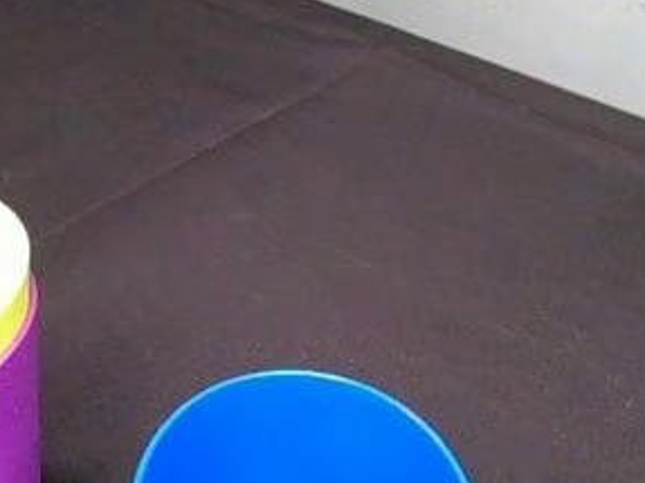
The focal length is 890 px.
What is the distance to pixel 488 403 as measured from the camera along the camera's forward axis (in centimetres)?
28.3

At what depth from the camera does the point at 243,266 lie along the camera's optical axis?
329mm

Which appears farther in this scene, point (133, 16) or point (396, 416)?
point (133, 16)

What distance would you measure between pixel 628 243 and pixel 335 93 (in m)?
0.16

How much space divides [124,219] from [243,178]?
5.7 cm

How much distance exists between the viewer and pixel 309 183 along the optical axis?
37.8cm

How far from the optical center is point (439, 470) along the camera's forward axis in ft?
0.54

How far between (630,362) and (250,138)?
19.0 cm

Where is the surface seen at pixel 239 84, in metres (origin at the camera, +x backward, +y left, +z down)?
(-0.446, 0.042, -0.079)

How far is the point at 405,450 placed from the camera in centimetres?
17.0

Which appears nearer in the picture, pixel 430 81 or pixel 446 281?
pixel 446 281

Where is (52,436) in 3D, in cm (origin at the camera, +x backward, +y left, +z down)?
(-25.7, 8.1, 5.9)

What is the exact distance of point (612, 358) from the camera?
305 millimetres

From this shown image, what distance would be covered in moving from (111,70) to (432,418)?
266mm

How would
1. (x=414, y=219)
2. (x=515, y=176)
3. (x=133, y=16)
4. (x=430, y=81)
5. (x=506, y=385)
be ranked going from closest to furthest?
(x=506, y=385) < (x=414, y=219) < (x=515, y=176) < (x=430, y=81) < (x=133, y=16)

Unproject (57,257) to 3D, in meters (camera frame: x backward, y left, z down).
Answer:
(-0.325, 0.100, 0.006)

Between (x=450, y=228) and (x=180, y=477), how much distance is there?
212 mm

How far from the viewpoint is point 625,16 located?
0.70m

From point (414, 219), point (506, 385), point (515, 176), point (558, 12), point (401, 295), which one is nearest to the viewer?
point (506, 385)

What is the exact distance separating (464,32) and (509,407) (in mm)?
566

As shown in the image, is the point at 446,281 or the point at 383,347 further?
the point at 446,281

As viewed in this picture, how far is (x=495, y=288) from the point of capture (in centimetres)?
33.0

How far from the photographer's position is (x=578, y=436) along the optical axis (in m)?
0.28
